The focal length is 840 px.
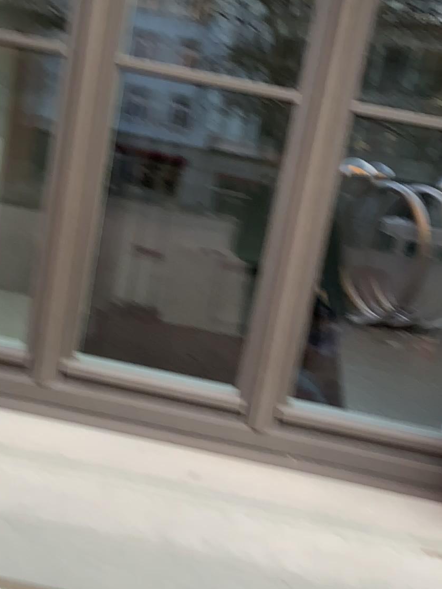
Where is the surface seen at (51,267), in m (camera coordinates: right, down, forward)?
(-0.42, -0.07, 2.11)

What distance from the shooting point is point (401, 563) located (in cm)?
184

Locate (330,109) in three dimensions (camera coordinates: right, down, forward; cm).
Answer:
(26, -44, 201)

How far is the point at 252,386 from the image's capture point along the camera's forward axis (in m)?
2.12

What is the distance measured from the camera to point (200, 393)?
7.11ft

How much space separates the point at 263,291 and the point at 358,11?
688mm

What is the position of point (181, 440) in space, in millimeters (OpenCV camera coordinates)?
(-100, 369, 2085)

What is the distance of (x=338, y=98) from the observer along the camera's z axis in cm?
202

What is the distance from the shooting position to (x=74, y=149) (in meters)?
2.06

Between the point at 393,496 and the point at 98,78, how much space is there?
124 centimetres

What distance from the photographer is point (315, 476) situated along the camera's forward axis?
6.69 feet

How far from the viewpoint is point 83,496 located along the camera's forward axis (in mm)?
1884

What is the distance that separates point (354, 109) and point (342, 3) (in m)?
0.25

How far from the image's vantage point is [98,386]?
7.13 feet

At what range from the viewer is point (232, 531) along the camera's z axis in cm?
186
